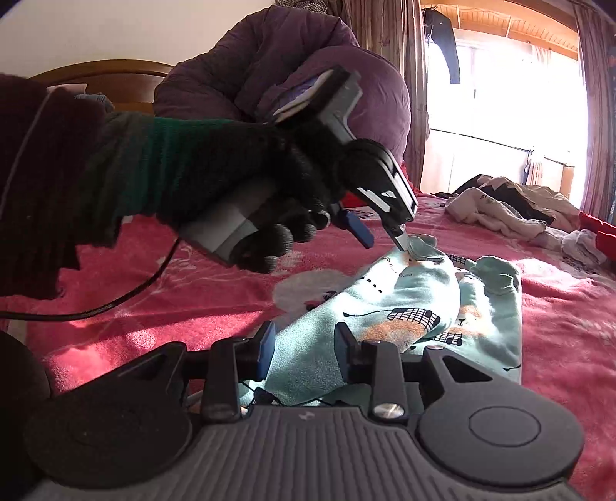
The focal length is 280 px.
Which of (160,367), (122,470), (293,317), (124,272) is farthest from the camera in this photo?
(124,272)

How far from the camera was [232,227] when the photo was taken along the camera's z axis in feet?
0.612

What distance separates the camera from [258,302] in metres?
0.282

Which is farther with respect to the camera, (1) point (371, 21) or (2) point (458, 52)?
(2) point (458, 52)

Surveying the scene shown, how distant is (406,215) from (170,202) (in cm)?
19.2

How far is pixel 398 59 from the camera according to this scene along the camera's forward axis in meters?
1.705

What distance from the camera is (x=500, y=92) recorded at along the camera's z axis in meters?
2.370

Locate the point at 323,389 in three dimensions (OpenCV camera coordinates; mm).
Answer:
(13, 82, 168)

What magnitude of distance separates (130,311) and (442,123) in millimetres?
3653

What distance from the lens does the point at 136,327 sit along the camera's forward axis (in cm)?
22.4

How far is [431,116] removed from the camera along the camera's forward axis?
2.905 meters

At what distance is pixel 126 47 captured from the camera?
2.970ft

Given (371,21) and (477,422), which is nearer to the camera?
(477,422)

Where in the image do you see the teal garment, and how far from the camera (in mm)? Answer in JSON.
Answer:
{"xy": [407, 308], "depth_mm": 215}

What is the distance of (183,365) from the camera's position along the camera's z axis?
0.079 metres

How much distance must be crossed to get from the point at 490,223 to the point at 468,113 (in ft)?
10.106

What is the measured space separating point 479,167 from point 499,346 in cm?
346.4

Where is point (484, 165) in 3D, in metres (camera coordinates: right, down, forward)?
(2.158, -1.118, 2.775)
